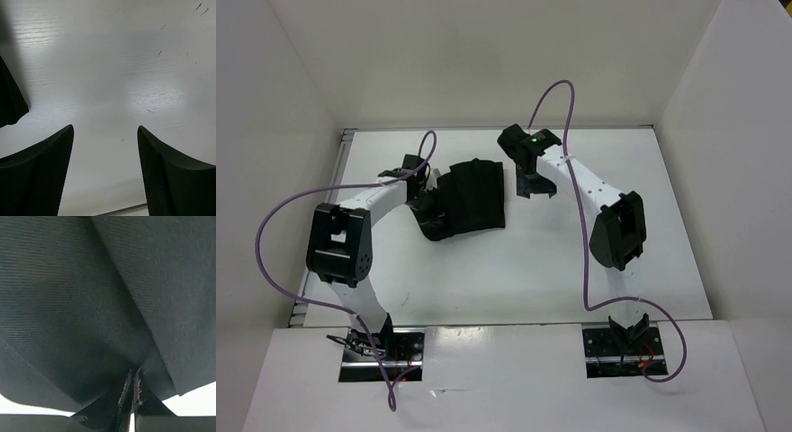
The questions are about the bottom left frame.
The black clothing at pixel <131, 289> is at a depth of 10.4 cm.
